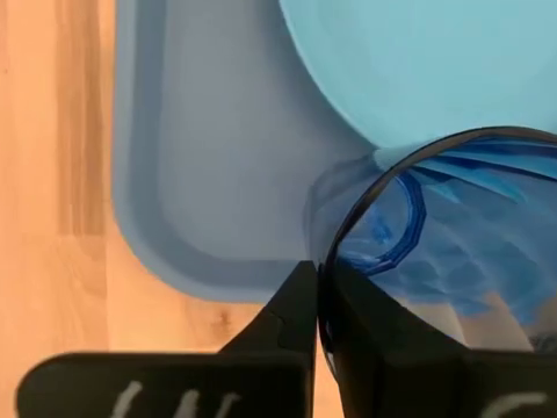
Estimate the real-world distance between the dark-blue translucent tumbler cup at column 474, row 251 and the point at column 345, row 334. The distance is about 76 mm.
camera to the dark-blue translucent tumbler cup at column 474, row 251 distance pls Roughly 129 mm.
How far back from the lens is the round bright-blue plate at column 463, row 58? 234 mm, roughly.
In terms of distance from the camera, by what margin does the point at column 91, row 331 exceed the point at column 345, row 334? 162 mm.
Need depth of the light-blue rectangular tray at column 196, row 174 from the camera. Roughly 228 mm.
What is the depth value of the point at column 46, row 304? It's roughly 231 mm from the lens.
